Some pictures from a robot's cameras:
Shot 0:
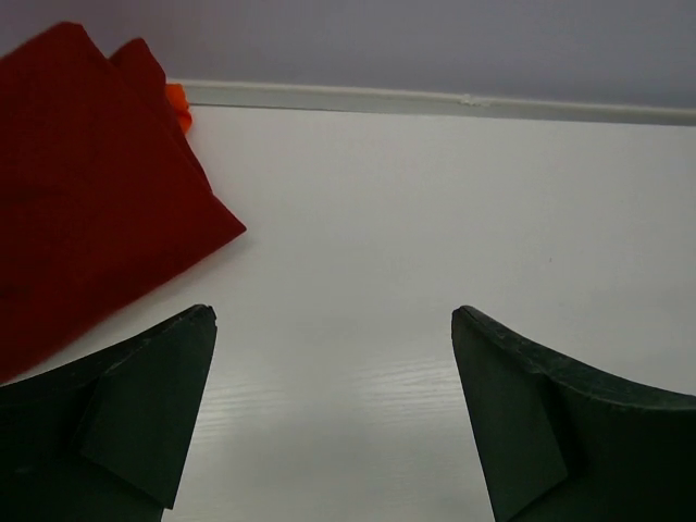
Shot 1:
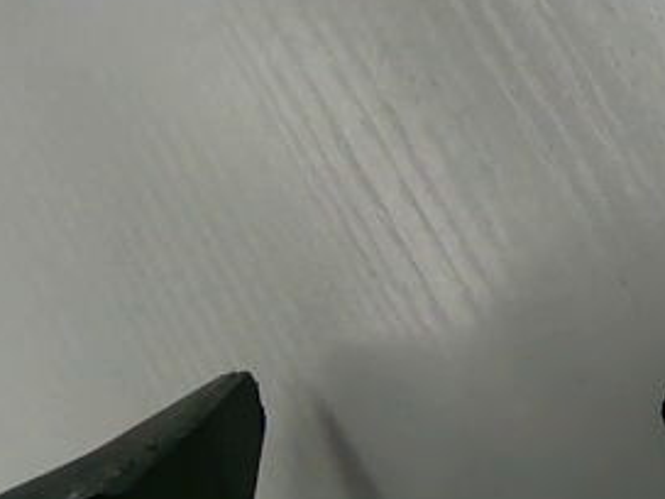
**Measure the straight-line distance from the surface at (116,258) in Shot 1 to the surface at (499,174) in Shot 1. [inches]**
2.8 inches

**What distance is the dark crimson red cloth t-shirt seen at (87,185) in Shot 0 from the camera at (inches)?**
13.0 inches

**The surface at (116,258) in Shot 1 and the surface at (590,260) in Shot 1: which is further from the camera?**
The surface at (116,258) in Shot 1

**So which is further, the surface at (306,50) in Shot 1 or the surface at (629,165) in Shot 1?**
The surface at (306,50) in Shot 1

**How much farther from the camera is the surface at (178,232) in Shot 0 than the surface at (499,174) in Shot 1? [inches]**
8.0 inches

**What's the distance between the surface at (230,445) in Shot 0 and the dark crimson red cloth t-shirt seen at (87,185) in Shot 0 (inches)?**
9.3 inches

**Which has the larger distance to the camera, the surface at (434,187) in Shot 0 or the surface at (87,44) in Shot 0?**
The surface at (434,187) in Shot 0

